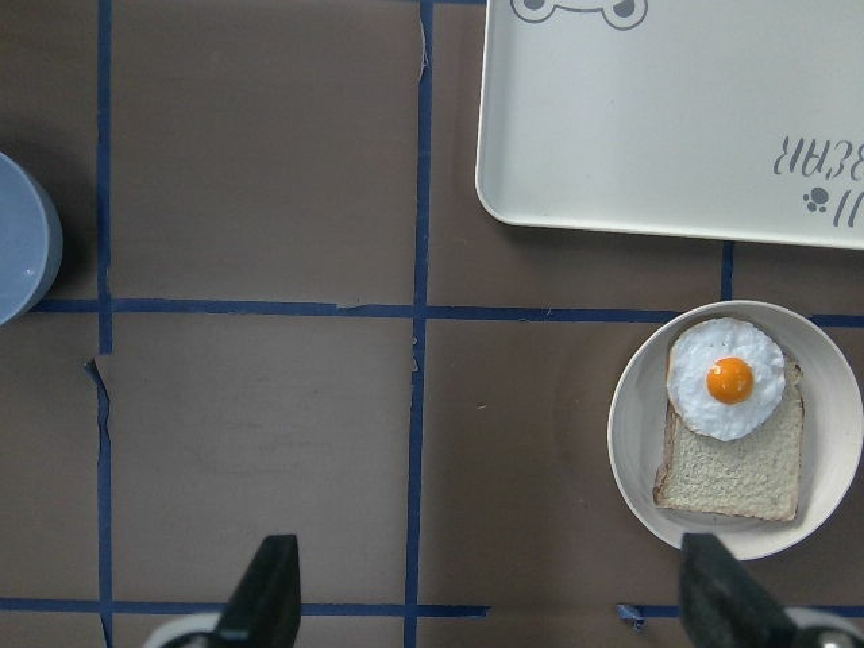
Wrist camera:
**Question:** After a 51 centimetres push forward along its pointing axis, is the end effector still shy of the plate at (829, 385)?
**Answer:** Nope

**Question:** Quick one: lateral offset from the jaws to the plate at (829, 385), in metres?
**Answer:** 0.29 metres to the right

